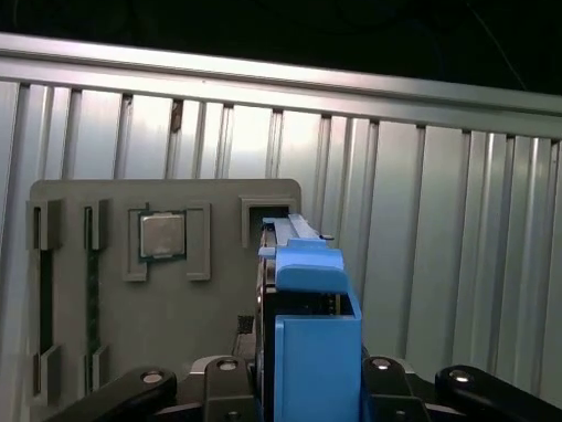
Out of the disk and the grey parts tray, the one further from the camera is the grey parts tray.
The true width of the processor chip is 0.032 metres.
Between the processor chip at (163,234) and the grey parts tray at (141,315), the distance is 0.066 metres.
